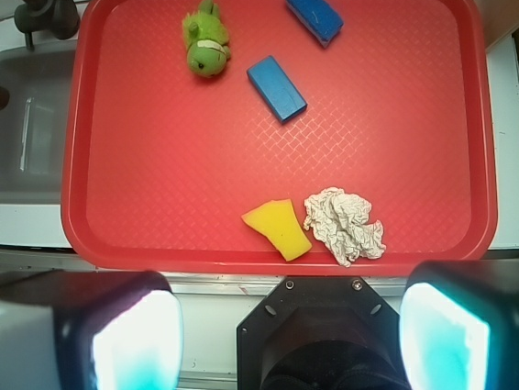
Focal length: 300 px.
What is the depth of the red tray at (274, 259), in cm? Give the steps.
Real size: about 41.3 cm
Opposite edges: (68, 122), (491, 122)
Size in pixels = 491 - 68 = 423 px
Depth = focal length * real size / size in pixels = 300 * 41.3 / 423 = 29.3 cm
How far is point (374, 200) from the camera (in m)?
0.286
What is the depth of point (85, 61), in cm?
29.8
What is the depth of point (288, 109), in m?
0.285
